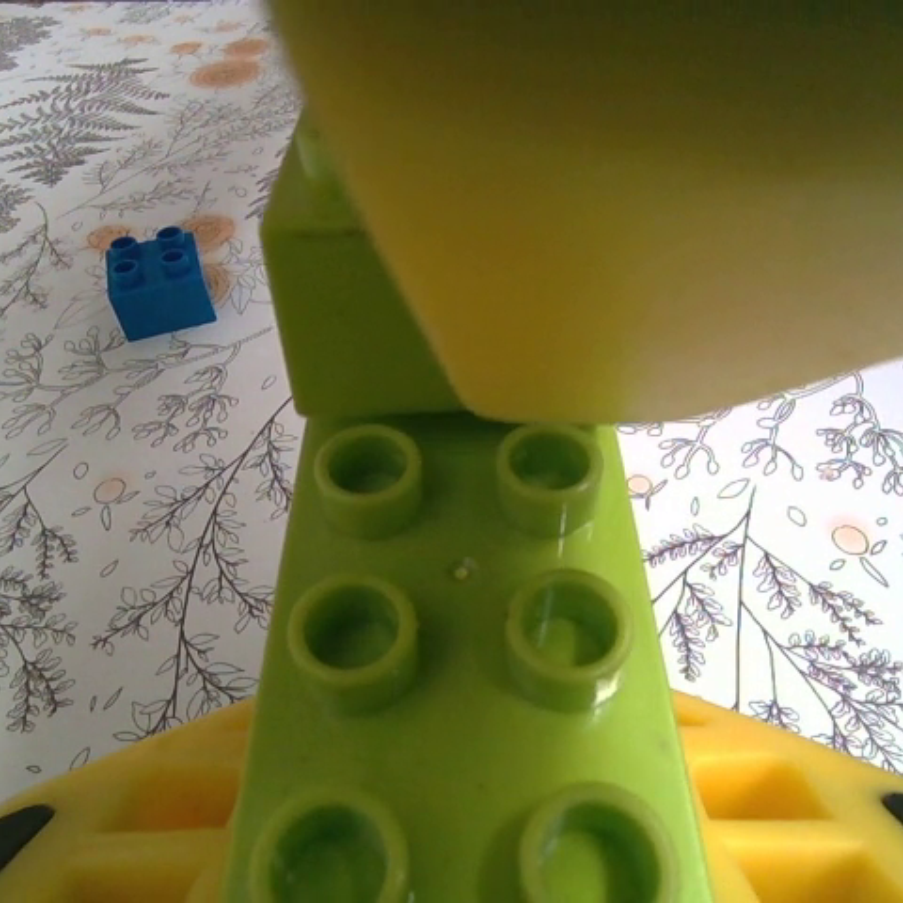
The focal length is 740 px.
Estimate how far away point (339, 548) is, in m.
0.062
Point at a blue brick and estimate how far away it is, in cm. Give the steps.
Location: (160, 288)
Opposite edges: (107, 294), (203, 272)
Size in the image = sqrt((203 - 107)^2 + (294 - 272)^2) = 98 px
Physical size ≈ 3.2 cm
Distance = focal length * physical size / size in the image = 740 * 3.2 / 98 = 24.2 cm
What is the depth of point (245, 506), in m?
0.204
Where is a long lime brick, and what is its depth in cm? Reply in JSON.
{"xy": [463, 680], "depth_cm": 5.3}
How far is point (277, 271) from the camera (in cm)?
6.1
